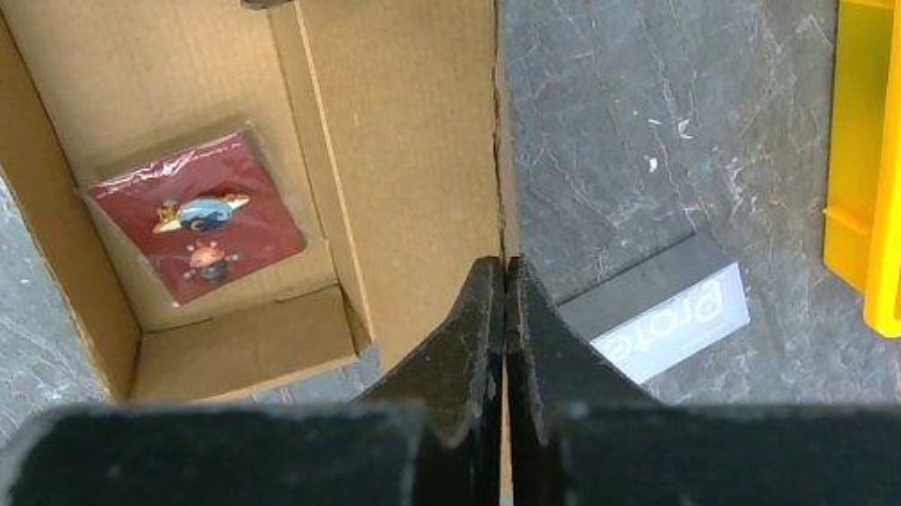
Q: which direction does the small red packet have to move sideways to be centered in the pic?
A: right
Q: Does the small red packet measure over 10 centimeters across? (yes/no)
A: no
